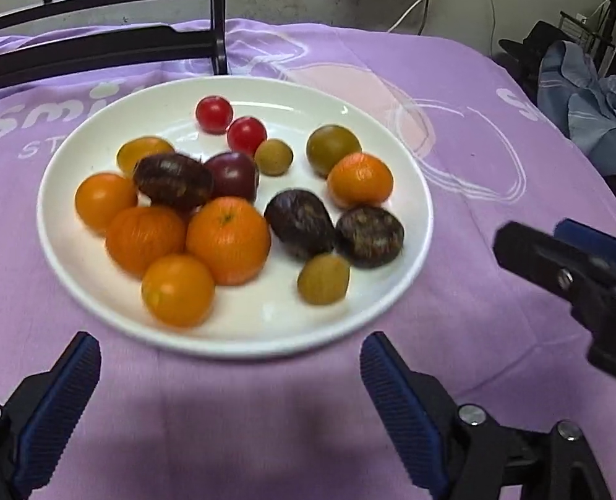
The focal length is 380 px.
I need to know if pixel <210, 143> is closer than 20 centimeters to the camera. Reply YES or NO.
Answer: NO
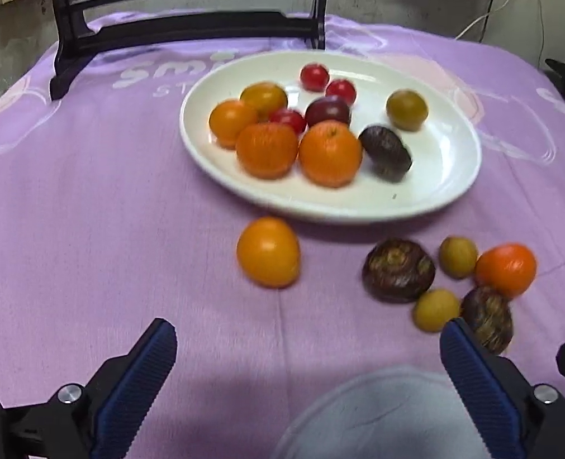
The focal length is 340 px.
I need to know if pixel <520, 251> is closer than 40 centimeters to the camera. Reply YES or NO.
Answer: YES
